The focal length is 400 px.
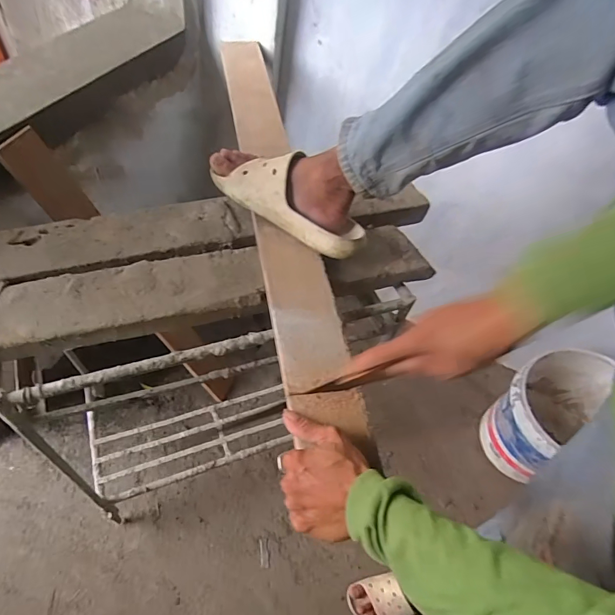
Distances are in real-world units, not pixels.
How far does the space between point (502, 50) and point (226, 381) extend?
1067 millimetres

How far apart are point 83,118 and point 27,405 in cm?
65.9

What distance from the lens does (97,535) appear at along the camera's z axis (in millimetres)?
917

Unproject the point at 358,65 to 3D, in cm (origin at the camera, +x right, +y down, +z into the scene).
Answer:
(10.9, -55.4, 99.5)

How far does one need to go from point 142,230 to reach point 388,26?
27.36 inches

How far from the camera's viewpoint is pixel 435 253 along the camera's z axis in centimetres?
114.0

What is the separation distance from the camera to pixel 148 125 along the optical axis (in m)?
1.02

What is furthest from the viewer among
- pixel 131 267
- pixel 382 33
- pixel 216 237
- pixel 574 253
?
pixel 382 33

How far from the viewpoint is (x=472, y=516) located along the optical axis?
1130 mm

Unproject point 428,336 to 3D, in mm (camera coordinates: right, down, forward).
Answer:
(114, 31, 399)

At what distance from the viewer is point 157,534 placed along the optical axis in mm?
942

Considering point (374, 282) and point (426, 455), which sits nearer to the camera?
point (374, 282)

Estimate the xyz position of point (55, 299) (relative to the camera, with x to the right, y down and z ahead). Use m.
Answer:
(-0.346, -0.010, 0.509)

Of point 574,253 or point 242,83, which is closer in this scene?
point 574,253

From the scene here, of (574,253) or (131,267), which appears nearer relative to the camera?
(574,253)

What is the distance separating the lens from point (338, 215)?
0.60m

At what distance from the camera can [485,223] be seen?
109.6cm

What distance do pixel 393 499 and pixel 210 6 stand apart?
1.07 m

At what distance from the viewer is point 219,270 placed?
587 mm

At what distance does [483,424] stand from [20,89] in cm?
142.4

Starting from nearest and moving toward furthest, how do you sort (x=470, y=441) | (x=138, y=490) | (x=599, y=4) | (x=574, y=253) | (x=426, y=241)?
(x=574, y=253) → (x=599, y=4) → (x=138, y=490) → (x=426, y=241) → (x=470, y=441)

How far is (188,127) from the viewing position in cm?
112.1

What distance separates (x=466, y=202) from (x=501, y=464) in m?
0.75
